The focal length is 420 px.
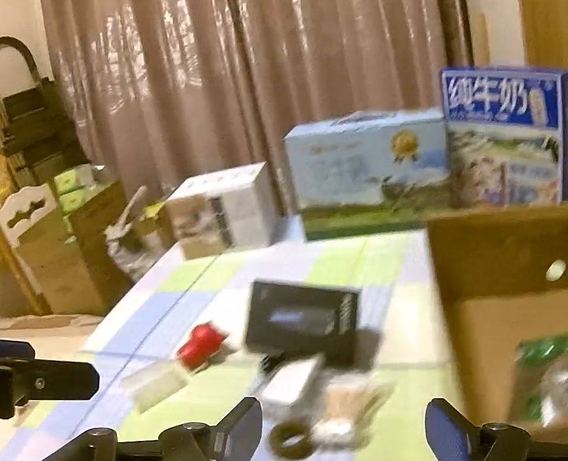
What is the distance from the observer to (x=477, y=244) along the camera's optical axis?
485 millimetres

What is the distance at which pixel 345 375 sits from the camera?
0.458m

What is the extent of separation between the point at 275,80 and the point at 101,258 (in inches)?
36.30

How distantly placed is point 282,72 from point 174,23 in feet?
1.707

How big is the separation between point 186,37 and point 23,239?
100.3cm

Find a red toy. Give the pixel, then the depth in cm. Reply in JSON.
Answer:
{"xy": [200, 347], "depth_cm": 52.9}

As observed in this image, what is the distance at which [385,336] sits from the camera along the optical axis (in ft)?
1.643

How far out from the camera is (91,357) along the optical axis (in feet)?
2.029

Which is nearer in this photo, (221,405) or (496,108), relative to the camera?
(221,405)

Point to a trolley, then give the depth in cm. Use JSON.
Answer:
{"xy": [31, 150], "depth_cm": 176.2}

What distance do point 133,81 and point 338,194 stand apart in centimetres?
144.5

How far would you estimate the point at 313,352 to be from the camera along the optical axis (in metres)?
0.444

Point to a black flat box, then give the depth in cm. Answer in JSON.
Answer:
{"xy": [305, 318], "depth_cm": 46.2}

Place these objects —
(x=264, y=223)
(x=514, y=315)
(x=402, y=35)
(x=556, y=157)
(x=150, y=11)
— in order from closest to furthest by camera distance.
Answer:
1. (x=514, y=315)
2. (x=556, y=157)
3. (x=264, y=223)
4. (x=402, y=35)
5. (x=150, y=11)

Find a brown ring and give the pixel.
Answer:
[292,438]

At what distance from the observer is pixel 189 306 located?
2.252 ft

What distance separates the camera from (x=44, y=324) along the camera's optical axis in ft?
4.507

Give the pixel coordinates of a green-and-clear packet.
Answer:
(551, 372)

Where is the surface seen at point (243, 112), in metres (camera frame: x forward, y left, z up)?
(1.669, 0.169, 0.476)

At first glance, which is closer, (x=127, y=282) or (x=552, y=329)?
(x=552, y=329)

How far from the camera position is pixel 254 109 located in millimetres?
1660

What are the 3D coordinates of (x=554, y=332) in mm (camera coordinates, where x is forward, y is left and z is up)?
(423, -318, -111)
